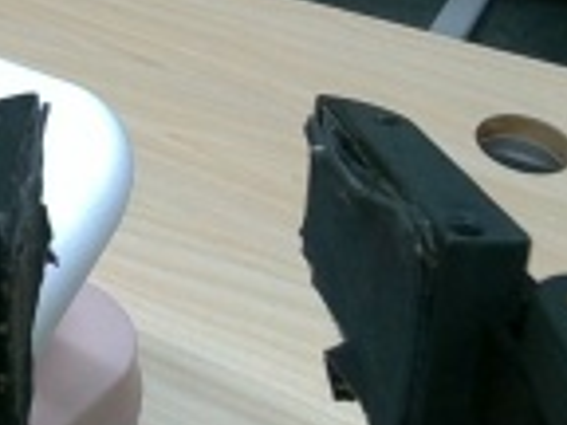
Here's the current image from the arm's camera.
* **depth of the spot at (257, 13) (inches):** 22.1
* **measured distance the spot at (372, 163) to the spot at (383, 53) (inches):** 18.1
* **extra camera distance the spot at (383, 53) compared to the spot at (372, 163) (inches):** 17.6
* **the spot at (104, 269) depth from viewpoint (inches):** 15.5
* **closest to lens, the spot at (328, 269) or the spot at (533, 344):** spot at (533, 344)
